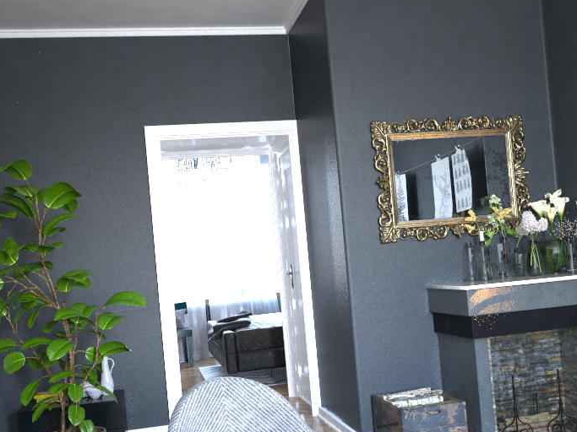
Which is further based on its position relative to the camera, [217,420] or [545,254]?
[545,254]

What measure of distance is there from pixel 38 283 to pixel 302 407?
2.28 m

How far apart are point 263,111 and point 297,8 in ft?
2.69

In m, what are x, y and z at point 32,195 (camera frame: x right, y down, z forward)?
(-1.51, -0.12, 4.51)

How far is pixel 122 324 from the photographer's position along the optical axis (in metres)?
5.47

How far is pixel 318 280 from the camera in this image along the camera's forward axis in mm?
5452

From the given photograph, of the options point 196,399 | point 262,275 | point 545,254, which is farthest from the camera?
point 262,275

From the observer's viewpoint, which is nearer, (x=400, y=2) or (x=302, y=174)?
(x=400, y=2)

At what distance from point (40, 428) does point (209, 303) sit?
215 inches

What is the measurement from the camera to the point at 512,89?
495cm

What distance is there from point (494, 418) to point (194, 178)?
6.73m

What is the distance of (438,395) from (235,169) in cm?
645

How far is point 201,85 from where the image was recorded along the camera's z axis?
5714 millimetres

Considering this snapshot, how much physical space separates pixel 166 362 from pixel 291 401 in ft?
4.57

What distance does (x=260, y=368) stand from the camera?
735 cm

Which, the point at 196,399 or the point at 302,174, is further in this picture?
the point at 302,174

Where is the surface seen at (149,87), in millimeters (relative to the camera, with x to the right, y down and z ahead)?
(-1023, -944, 5640)

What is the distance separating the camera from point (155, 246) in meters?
5.52

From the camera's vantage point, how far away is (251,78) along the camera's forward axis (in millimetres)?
5792

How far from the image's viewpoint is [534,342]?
4792 mm

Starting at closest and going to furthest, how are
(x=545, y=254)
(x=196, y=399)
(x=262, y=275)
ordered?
1. (x=196, y=399)
2. (x=545, y=254)
3. (x=262, y=275)

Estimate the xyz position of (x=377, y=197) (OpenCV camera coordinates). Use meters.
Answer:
(0.56, -0.11, 4.69)

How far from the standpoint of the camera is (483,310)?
4.15 m
